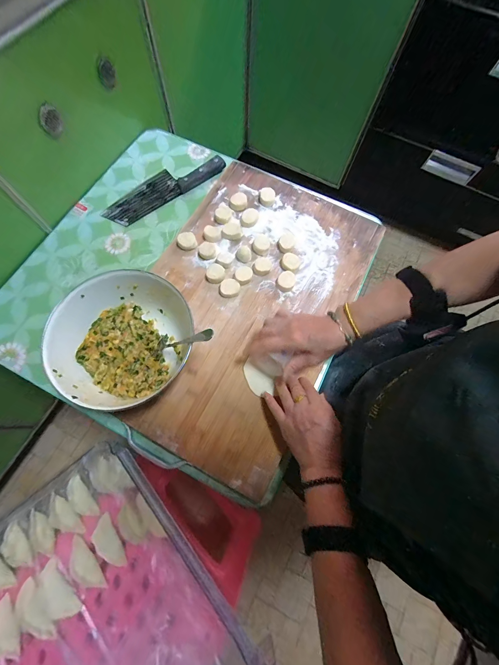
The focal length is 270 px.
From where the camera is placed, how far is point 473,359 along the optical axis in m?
0.33

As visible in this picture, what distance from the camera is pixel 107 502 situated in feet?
1.41

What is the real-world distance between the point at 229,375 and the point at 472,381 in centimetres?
32.7

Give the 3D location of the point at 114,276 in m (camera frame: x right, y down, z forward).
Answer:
(-0.208, -0.087, 0.410)

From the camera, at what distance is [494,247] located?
28.3 centimetres

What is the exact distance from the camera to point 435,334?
1.114 feet

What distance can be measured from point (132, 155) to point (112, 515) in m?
0.72

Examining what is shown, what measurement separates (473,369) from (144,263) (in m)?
0.55

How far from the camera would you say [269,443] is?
16.17 inches

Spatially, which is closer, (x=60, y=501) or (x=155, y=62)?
(x=60, y=501)

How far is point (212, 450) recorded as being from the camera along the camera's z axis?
405 millimetres

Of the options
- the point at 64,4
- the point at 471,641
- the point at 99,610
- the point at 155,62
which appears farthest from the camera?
the point at 155,62

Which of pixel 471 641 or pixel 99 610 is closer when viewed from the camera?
pixel 471 641

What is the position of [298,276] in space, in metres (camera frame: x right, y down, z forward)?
(0.093, -0.106, 0.498)

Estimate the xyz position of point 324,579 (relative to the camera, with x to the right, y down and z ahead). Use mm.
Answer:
(73, 243, 262)

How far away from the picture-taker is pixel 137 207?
55.3cm

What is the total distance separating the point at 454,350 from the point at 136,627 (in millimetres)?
585

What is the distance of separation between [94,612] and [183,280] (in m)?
0.52

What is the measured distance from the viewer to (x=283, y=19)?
2.642 ft

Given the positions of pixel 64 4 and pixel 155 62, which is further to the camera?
pixel 155 62

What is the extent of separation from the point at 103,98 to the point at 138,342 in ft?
1.94

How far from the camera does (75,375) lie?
1.272 feet

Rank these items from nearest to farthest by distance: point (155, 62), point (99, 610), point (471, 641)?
1. point (471, 641)
2. point (99, 610)
3. point (155, 62)
